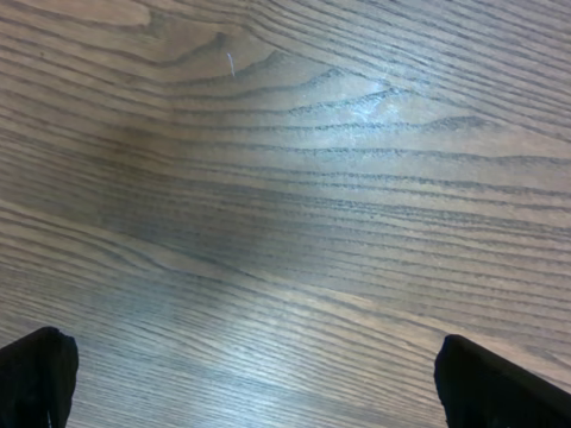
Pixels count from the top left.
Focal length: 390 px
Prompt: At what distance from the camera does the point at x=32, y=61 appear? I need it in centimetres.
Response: 19.2

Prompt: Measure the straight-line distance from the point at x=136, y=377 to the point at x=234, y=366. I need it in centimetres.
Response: 6.4

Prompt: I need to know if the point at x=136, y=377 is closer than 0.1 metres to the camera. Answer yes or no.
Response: No

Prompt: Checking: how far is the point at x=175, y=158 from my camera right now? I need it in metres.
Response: 0.210

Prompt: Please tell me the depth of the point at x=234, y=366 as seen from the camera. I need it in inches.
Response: 9.6

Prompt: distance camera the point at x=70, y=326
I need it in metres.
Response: 0.228

